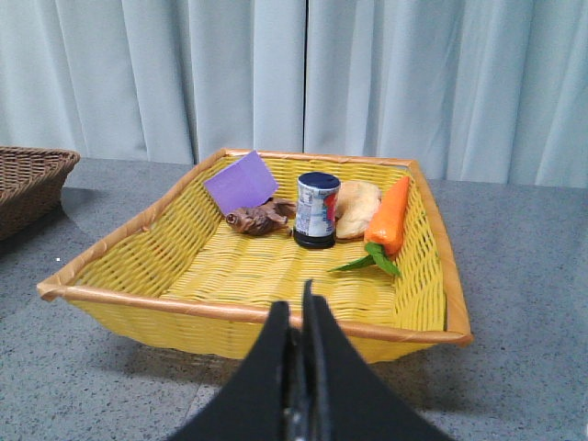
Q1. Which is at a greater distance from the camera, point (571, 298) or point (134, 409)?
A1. Point (571, 298)

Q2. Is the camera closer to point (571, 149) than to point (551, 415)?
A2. No

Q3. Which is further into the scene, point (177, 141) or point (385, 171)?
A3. Point (177, 141)

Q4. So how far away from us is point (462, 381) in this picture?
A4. 13.8 inches

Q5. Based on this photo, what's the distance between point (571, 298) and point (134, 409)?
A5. 16.3 inches

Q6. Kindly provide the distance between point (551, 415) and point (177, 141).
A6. 26.4 inches

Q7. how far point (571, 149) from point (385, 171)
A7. 13.0 inches

